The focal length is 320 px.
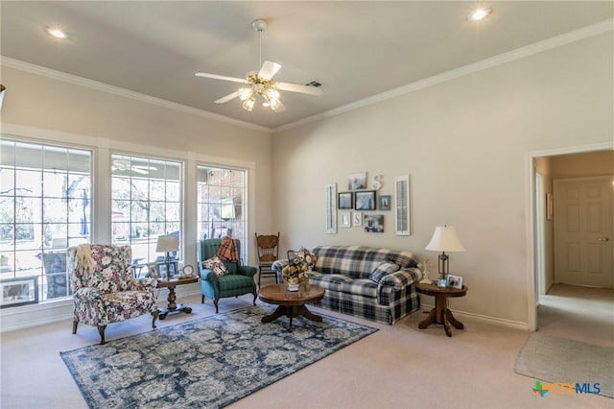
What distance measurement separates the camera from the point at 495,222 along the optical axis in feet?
13.3

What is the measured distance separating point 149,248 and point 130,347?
217 centimetres

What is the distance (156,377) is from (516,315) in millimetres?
3963

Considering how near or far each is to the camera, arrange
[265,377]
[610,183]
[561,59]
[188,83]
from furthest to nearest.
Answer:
[610,183] > [188,83] > [561,59] > [265,377]

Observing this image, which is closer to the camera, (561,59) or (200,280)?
(561,59)

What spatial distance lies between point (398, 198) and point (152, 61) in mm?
3853

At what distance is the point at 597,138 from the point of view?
339cm

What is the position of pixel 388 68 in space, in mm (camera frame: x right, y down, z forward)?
(1073, -1796, 4254)

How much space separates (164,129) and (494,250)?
5257 mm

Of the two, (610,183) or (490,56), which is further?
(610,183)

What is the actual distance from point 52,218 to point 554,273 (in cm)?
879

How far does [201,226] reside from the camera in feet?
19.5

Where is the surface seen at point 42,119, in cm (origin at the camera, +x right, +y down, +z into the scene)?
(-347, -111, 421)

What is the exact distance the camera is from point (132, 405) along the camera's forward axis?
232 centimetres

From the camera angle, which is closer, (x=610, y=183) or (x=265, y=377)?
(x=265, y=377)

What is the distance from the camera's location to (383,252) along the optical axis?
4.83 metres

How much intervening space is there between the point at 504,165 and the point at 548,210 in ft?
9.99

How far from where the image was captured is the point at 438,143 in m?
4.55

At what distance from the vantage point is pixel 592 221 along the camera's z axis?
6.08 metres

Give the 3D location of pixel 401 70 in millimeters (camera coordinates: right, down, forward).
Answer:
(1269, -1797, 4316)

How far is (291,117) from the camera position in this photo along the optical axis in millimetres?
6230

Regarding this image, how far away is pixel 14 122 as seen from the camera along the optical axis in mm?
3994

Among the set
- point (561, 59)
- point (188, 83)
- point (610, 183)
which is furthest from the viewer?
point (610, 183)
